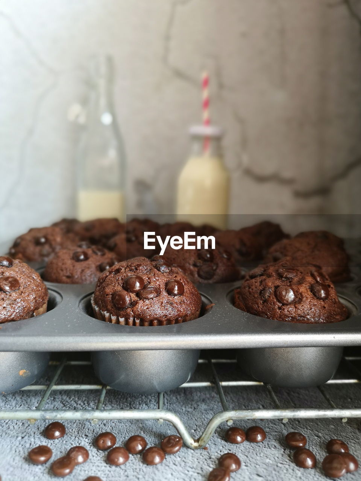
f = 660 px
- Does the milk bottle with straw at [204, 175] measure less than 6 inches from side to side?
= Yes
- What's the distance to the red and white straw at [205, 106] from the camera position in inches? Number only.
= 33.8
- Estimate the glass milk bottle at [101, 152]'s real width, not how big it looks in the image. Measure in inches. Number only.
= 2.3
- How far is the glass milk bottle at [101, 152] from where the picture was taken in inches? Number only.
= 34.8
